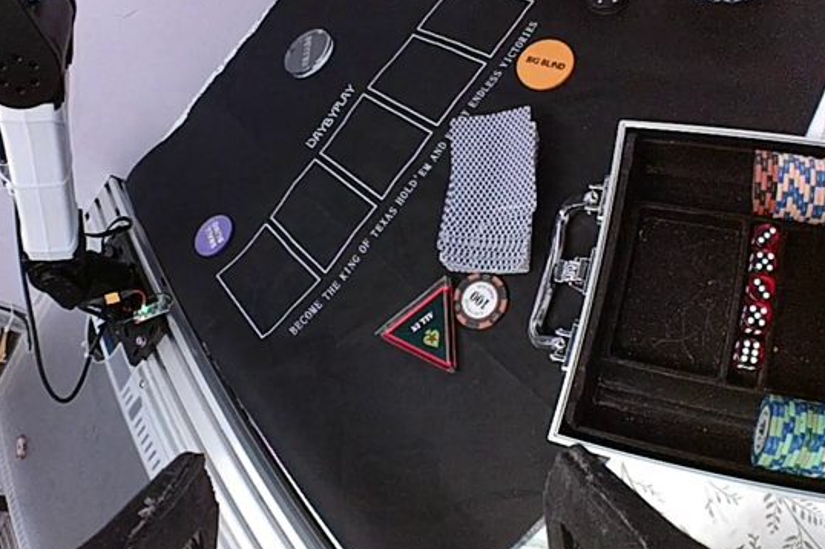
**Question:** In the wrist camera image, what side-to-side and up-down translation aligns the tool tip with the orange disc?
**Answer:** 138 mm right and 28 mm up, then it's aligned.

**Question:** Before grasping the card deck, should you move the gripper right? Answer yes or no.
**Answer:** Yes.

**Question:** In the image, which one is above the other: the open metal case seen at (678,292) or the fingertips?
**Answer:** In the image, the open metal case seen at (678,292) is above the fingertips.

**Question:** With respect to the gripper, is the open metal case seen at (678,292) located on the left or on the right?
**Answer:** Right!

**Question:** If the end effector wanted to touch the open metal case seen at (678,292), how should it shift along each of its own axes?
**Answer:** Measured from the fingertips in the gripper's frame, the open metal case seen at (678,292) lies 184 mm right, 75 mm down and 168 mm forward.

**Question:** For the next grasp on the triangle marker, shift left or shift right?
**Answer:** Right, judging by the image.

